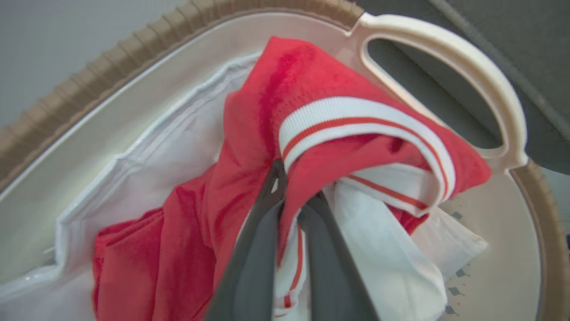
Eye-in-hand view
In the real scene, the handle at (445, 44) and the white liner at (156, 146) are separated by 6.0 inches, point to point.
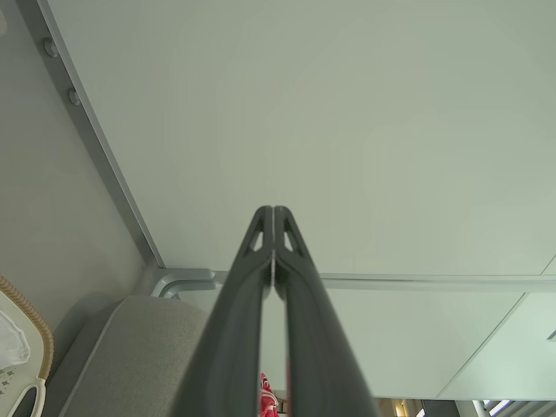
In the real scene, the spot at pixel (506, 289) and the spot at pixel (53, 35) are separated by 50.4 inches, point to point.
